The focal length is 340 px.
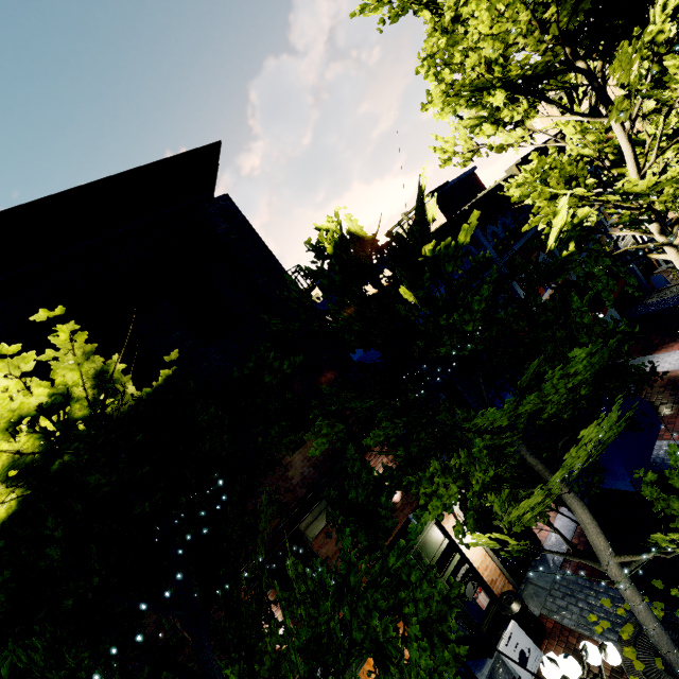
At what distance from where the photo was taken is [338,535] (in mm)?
4316

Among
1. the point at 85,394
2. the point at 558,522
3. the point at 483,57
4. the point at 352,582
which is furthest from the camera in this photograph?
the point at 558,522

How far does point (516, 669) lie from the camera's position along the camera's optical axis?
24.5ft

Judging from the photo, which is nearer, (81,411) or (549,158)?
(81,411)

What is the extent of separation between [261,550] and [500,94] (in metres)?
12.0

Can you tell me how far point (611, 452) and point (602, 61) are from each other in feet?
37.0

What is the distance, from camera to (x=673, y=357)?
42.8ft

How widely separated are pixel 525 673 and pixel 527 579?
2.39 metres

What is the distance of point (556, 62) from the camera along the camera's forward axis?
8562mm

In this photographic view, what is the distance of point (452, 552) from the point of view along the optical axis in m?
8.79

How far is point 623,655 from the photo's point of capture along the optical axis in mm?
6961

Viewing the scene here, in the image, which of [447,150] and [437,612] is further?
[447,150]

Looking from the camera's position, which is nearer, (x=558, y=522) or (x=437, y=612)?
(x=437, y=612)

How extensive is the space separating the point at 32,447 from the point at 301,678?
296 cm

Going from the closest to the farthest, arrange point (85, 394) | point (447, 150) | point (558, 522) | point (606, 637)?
point (85, 394) → point (606, 637) → point (558, 522) → point (447, 150)

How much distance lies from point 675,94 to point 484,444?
945cm

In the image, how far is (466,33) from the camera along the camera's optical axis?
30.7 feet

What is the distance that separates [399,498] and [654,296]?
18379 mm

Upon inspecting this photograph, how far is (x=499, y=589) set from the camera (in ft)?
28.7

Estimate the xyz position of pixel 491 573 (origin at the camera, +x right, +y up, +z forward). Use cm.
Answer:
(393, -605, 877)

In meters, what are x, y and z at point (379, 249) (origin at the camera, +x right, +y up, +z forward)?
(0.60, 1.34, 5.08)

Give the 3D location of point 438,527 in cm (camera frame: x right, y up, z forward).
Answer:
(254, -481, 868)

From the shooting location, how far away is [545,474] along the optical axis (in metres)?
6.01
